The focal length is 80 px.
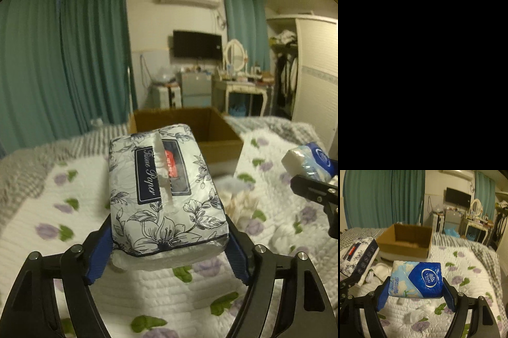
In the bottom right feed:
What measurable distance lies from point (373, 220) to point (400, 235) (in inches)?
52.19

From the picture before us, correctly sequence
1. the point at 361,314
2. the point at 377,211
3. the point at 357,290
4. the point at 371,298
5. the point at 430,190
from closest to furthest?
1. the point at 371,298
2. the point at 361,314
3. the point at 357,290
4. the point at 377,211
5. the point at 430,190

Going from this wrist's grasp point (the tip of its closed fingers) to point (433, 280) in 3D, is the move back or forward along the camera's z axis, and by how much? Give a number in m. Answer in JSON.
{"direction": "back", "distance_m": 0.030}

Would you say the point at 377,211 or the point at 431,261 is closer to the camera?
the point at 431,261

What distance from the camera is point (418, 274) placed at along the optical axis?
0.329 feet

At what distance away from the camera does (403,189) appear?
1.62 meters

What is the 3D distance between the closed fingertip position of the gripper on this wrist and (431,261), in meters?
0.26

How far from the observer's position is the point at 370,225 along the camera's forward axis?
120.4 centimetres

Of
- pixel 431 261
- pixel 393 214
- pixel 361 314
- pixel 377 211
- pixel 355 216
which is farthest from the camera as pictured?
pixel 393 214

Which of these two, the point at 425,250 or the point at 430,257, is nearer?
the point at 425,250

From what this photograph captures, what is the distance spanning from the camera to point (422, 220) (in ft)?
7.01

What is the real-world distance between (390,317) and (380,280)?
14.7cm

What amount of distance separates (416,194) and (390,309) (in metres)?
2.38

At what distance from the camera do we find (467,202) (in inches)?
63.16

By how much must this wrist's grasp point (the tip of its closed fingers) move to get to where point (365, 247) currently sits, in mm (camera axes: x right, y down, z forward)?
(-116, -56, 12)

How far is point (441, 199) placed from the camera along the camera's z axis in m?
1.72

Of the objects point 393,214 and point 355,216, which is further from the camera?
point 393,214

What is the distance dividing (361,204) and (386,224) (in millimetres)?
1032

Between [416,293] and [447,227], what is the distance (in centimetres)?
194.1

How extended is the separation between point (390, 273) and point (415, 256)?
0.12 metres

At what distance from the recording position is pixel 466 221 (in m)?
1.72

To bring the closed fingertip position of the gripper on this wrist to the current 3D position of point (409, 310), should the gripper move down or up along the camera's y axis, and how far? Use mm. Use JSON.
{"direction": "down", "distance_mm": 131}

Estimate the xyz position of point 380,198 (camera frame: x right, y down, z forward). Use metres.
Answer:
(-0.932, -1.258, 1.266)

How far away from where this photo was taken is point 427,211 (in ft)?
6.50

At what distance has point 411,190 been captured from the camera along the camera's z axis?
163.8 centimetres

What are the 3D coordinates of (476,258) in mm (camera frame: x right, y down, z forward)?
(298, 24, 381)

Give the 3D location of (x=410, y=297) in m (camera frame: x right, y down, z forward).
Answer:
(-0.016, 0.055, 0.089)
